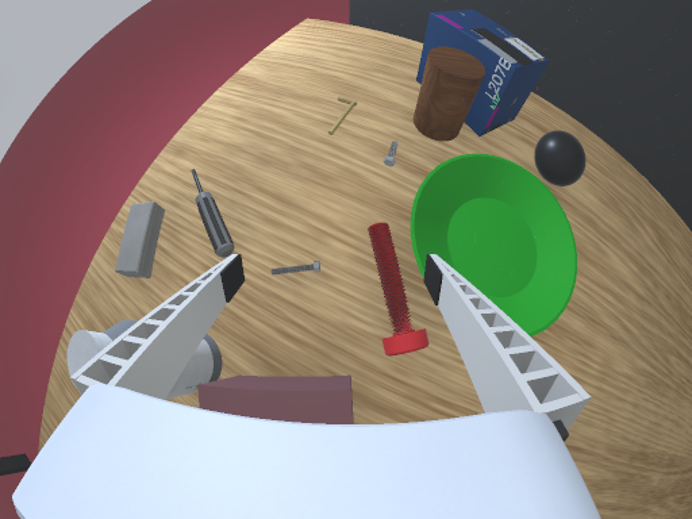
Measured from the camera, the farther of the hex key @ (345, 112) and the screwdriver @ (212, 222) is the hex key.
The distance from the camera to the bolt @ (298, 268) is 20.5 cm.
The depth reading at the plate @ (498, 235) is 21.1 cm.
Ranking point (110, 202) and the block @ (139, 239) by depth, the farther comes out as point (110, 202).
